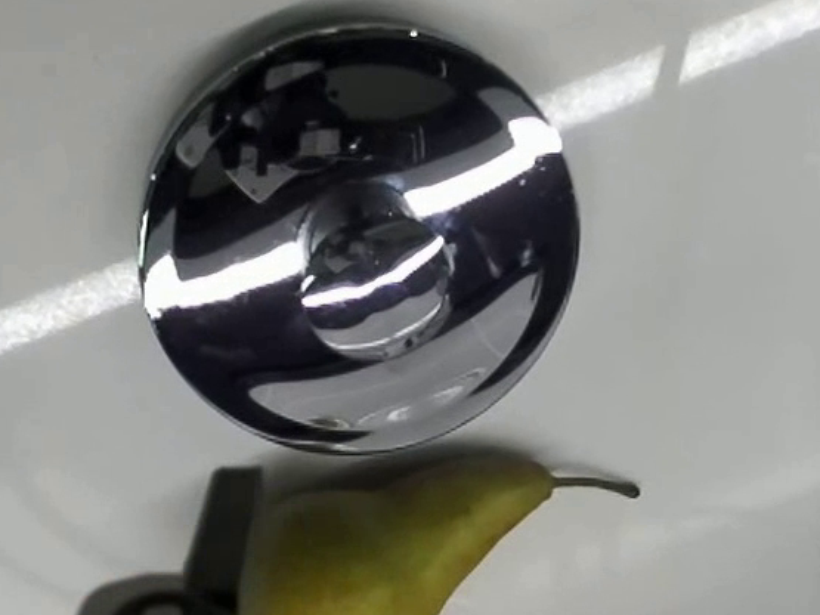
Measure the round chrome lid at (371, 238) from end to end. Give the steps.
Actual size ≈ 12.5 cm
Endpoints: (141, 238), (576, 238)
Apparent size = 576 - 141 = 435 px
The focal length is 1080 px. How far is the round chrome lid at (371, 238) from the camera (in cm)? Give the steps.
Distance = focal length · actual size / apparent size = 1080 · 12.5 / 435 = 31.0 cm
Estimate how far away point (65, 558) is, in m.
0.359
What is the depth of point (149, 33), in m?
0.293
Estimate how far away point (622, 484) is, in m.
0.377
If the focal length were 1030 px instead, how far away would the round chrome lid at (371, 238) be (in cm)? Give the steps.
Distance = focal length · actual size / apparent size = 1030 · 12.5 / 435 = 29.6 cm
